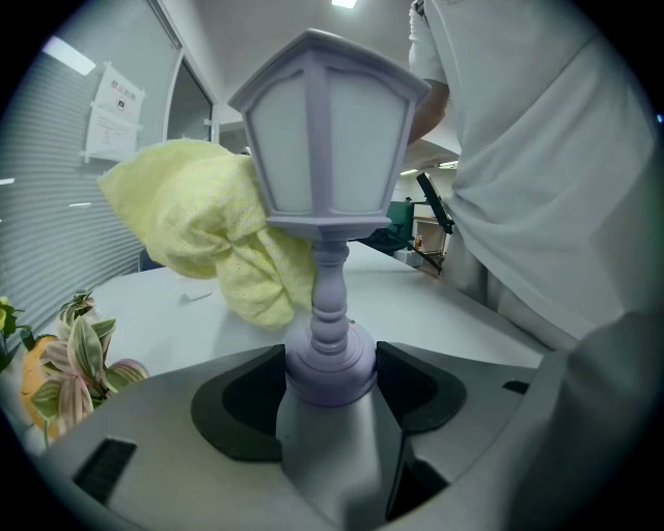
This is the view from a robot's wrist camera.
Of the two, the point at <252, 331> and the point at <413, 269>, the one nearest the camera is the point at <252, 331>.
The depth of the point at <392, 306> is 19.5 cm.
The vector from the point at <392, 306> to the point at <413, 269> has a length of 16.2 cm.
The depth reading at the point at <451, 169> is 299.0 cm.
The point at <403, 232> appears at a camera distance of 264.3 cm.
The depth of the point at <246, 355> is 6.6 cm.
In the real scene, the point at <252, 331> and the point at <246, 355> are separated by 10.2 cm, point to point.
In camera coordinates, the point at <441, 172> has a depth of 319.0 cm.
